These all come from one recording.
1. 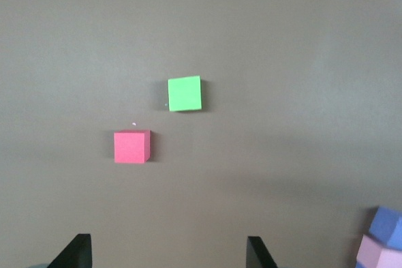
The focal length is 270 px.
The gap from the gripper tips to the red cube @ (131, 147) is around 38.2 cm.
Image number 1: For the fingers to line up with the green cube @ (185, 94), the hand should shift 0.9 cm right.
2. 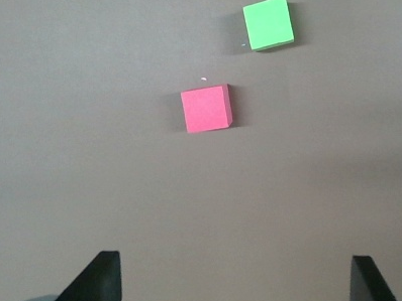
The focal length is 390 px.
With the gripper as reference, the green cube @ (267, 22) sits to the right.
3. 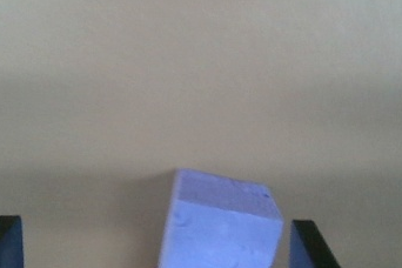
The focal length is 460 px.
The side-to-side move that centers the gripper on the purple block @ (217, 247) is 2.6 cm right.
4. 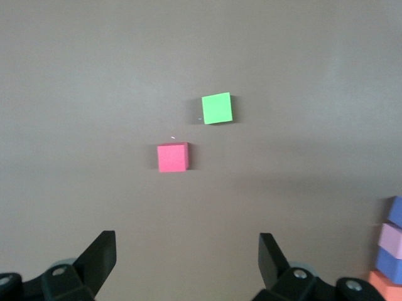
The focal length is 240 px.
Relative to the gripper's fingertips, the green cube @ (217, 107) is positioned 4.2 cm right, 12.8 cm up and 38.0 cm forward.
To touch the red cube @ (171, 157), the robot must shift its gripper 6.2 cm left, 1.7 cm up and 39.6 cm forward.
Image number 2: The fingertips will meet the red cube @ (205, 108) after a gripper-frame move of 7.0 cm left, 5.4 cm up and 40.8 cm forward.
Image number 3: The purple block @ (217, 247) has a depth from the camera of 23.8 cm.
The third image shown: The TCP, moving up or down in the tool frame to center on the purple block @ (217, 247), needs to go 3.7 cm down.
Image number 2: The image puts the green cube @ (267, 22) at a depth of 54.1 cm.
